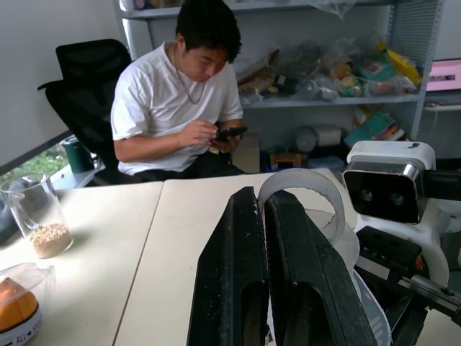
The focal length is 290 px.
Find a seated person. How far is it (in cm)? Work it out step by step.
Pixel: (181, 101)
Edges: (114, 92), (237, 88)
Size in pixels = sqrt((237 - 114)^2 + (92 - 88)^2) = 123 px
Actual size ≈ 46.4 cm
Depth = focal length * actual size / size in pixels = 290 * 46.4 / 123 = 109.4 cm
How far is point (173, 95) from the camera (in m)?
0.98
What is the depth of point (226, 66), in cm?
105.6
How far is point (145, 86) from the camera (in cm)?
93.8
